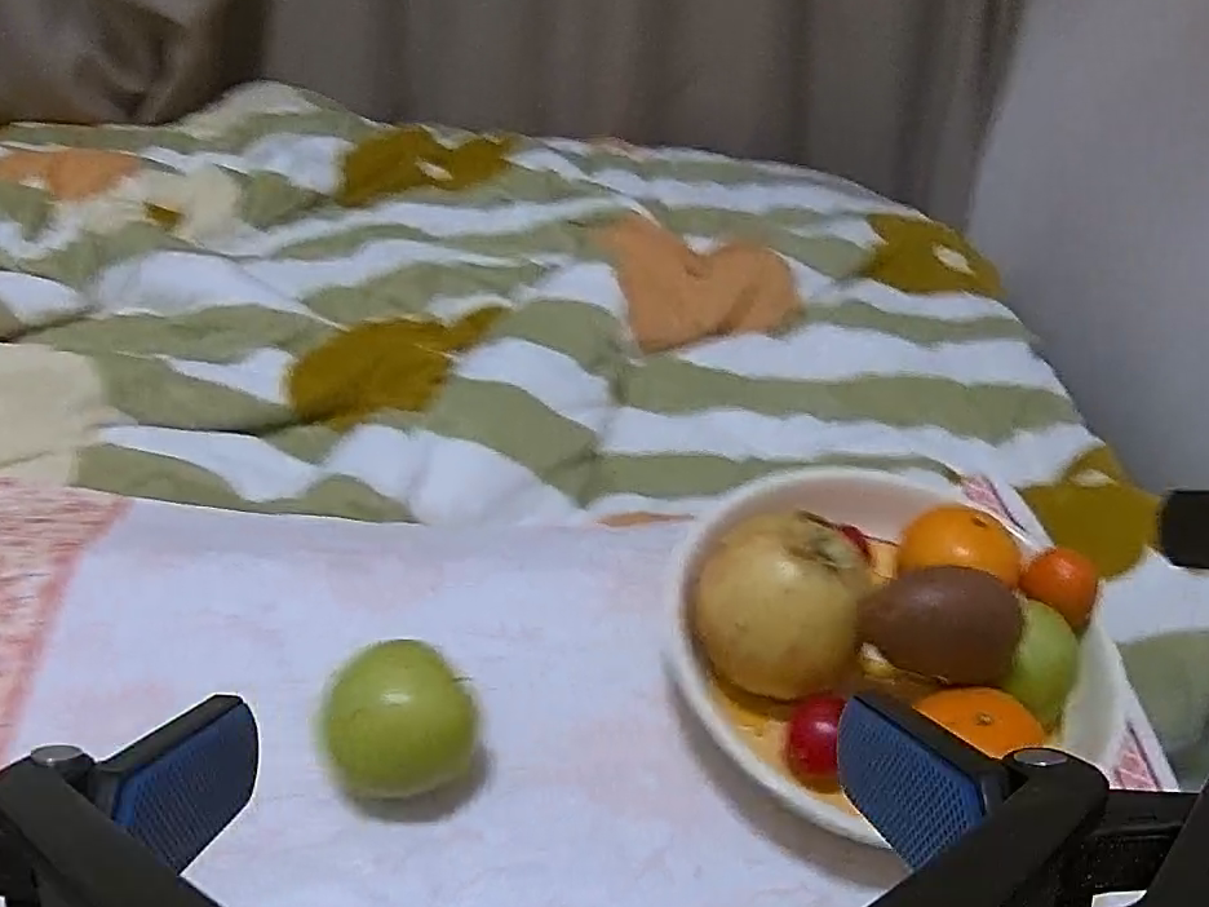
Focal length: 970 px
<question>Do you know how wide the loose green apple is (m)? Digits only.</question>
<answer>0.056</answer>
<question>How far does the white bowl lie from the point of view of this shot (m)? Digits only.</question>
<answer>0.345</answer>
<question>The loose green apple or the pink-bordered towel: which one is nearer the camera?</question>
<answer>loose green apple</answer>
